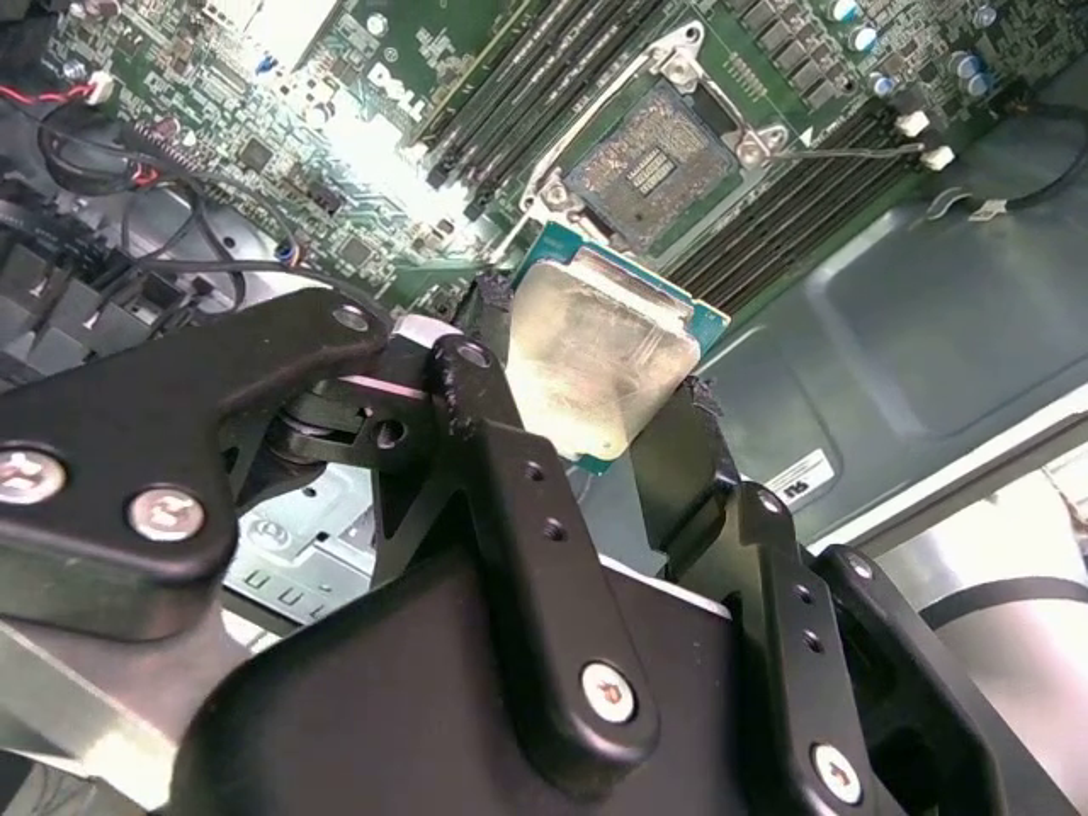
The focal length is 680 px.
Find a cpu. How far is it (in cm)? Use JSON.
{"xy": [604, 364], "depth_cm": 14.6}
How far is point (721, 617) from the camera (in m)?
0.09
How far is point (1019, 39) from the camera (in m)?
0.26
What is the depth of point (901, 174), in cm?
29.0
